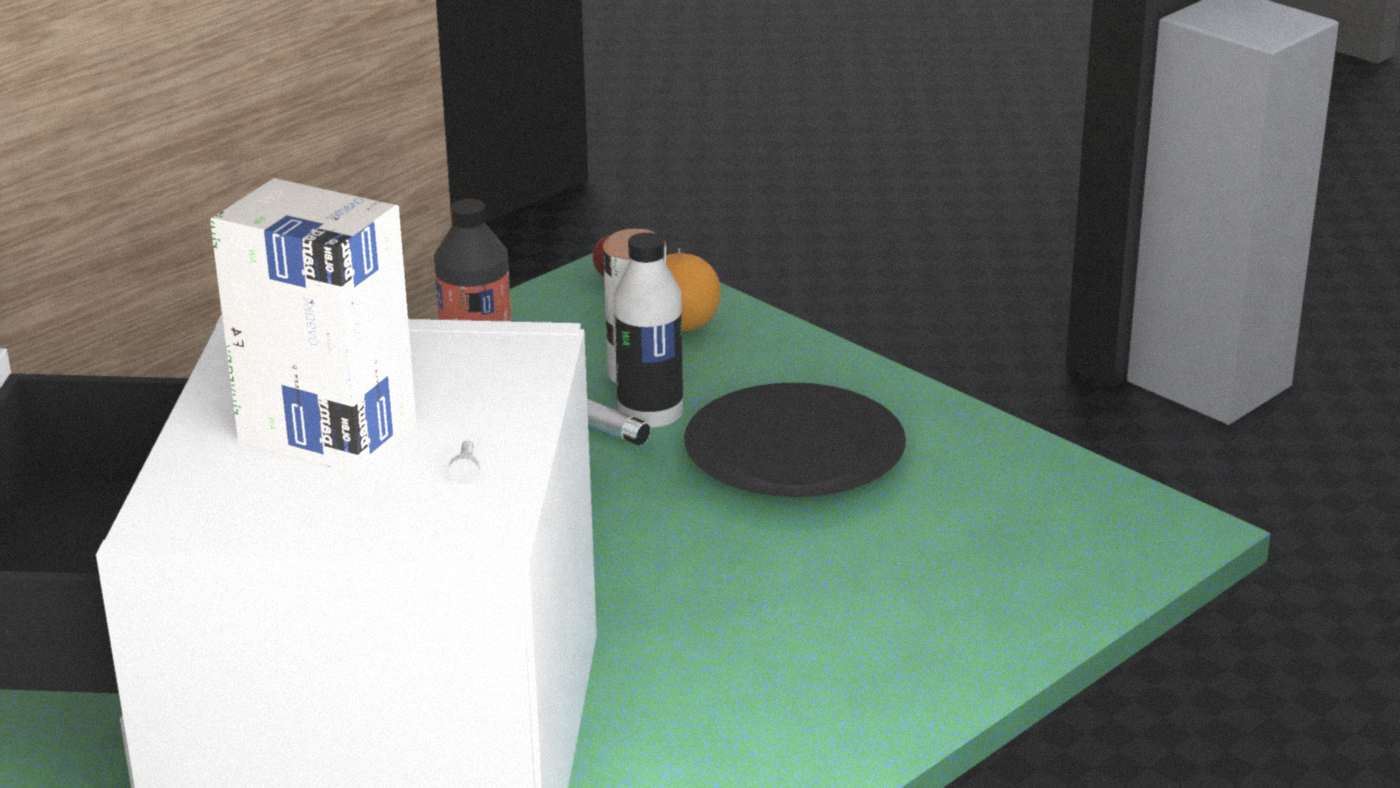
What's the distance between the bottle near (472, 268) and the point at (688, 81)? No need to be exact.
2.6 metres
Do you think the bolt near (464, 465) or the bottle near (472, 268) is closer to the camera?
The bolt
Give the depth of the battery near (617, 423) relative to the camera. No need to be exact.
2.0 metres
Which would the camera see as farther away: the point at (441, 303) or the point at (581, 699)?
The point at (441, 303)
